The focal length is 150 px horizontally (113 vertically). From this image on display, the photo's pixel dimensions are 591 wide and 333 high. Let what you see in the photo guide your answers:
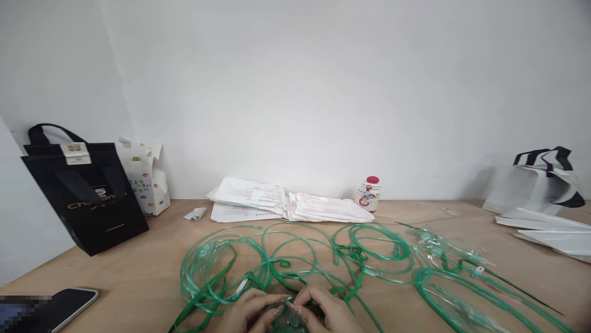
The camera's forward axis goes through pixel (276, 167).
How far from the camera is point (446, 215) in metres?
0.554

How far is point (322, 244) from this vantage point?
38.7cm

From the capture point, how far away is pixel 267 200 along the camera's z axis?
1.634 ft

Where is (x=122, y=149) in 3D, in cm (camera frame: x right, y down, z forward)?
(-46.9, -7.2, 44.4)

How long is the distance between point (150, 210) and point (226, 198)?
25.8 centimetres

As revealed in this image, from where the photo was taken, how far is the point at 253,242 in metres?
0.385

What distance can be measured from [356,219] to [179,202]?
0.670 metres

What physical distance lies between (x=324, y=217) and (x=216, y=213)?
0.351m

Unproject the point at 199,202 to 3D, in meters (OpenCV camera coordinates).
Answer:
(-0.326, 0.194, 0.615)

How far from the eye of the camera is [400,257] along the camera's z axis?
0.363 metres

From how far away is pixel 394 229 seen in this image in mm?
473

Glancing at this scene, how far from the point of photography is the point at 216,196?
18.65 inches

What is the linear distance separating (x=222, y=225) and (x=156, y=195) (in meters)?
0.259

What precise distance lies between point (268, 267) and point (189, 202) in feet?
1.562

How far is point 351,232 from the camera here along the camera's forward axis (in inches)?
17.41

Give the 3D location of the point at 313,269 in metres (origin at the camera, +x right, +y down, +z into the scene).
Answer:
(0.080, 0.289, 0.311)

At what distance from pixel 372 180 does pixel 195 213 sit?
65.2 centimetres

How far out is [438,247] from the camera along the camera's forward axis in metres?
0.387
